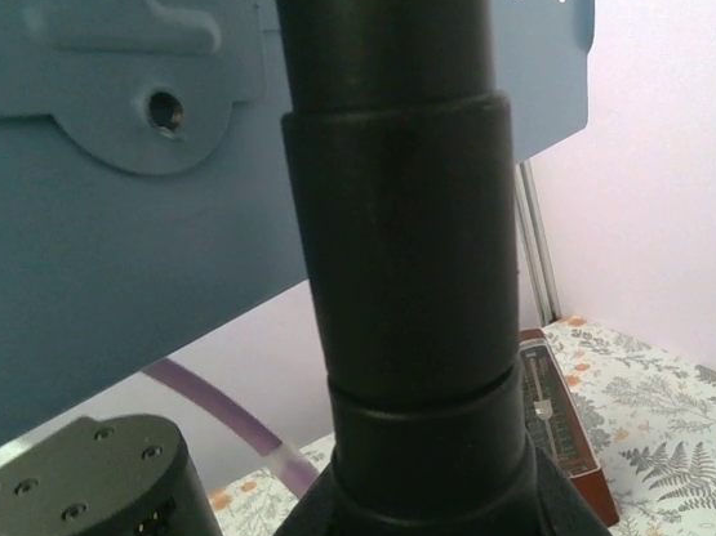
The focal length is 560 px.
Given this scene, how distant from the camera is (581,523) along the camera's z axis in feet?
0.205

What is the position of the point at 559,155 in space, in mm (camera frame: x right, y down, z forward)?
(303, -170, 806)

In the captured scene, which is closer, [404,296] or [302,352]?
[404,296]

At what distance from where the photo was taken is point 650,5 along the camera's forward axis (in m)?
0.563

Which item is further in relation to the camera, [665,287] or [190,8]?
[665,287]

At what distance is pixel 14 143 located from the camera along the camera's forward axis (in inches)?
2.70

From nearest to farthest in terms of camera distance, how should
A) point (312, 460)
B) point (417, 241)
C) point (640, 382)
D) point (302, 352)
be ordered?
point (417, 241), point (640, 382), point (312, 460), point (302, 352)

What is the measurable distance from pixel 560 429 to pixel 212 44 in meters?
0.502

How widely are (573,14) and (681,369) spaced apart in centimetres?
67.9

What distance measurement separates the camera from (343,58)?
0.054m

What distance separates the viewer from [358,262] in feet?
0.194

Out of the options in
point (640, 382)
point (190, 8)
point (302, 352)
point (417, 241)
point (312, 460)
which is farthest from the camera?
point (302, 352)

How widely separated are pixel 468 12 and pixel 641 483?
2.017 ft

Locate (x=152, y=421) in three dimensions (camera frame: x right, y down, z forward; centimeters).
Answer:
(-7.2, 5.5, 20.6)

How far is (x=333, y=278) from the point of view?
0.204 feet

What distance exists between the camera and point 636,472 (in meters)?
0.553

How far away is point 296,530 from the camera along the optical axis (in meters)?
0.067

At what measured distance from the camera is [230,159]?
0.281 feet

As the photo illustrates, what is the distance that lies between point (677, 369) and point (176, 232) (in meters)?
0.773

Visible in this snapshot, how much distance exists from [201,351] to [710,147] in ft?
2.268

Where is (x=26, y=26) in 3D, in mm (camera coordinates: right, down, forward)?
(-36, -27, 68)

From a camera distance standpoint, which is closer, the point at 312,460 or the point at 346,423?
the point at 346,423
